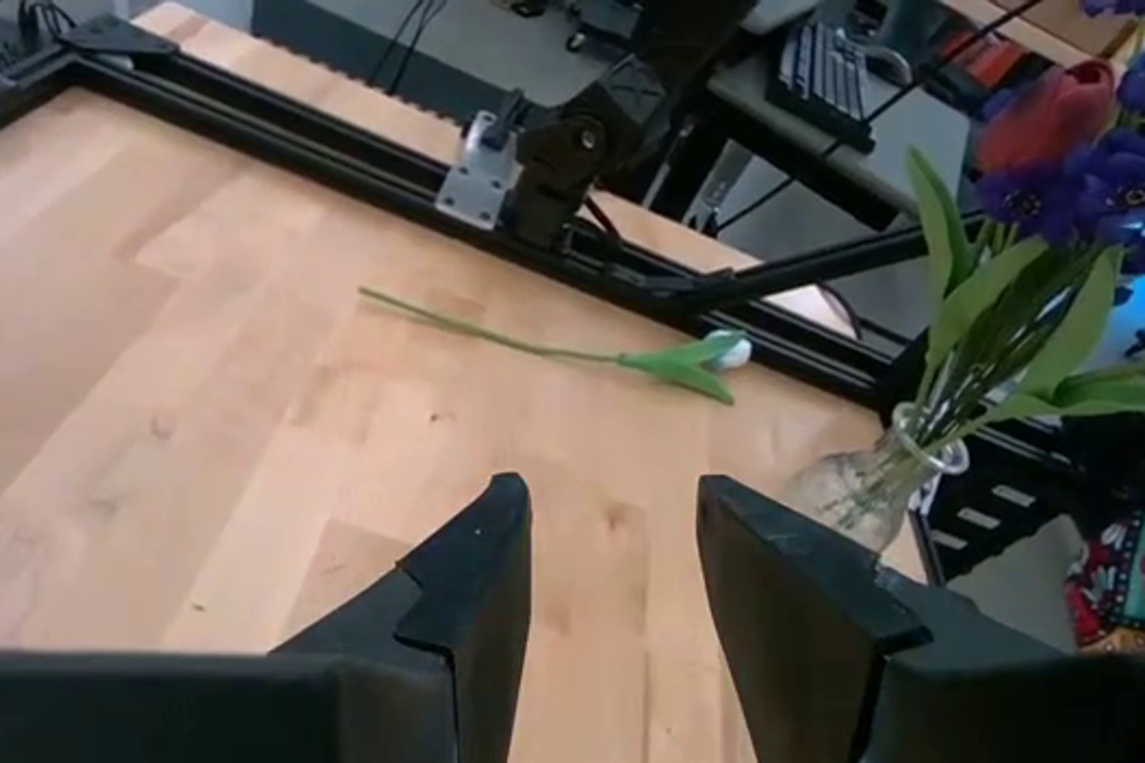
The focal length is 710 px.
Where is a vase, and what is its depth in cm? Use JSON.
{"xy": [851, 490], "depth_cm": 44.3}
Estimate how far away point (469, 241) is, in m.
0.578
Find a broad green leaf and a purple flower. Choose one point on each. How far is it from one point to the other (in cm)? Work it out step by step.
Broad green leaf: pixel (1076, 334), depth ≈ 29.2 cm
Purple flower: pixel (1028, 198), depth ≈ 26.3 cm
Difference across the image ≈ 6.3 cm
Depth difference = 29.2 − 26.3 = 2.9 cm
Distance = √(difference across the image² + depth difference²) = √(6.3² + 2.9²) = 6.9 cm
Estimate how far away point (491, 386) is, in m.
0.482
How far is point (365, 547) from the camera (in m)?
0.370
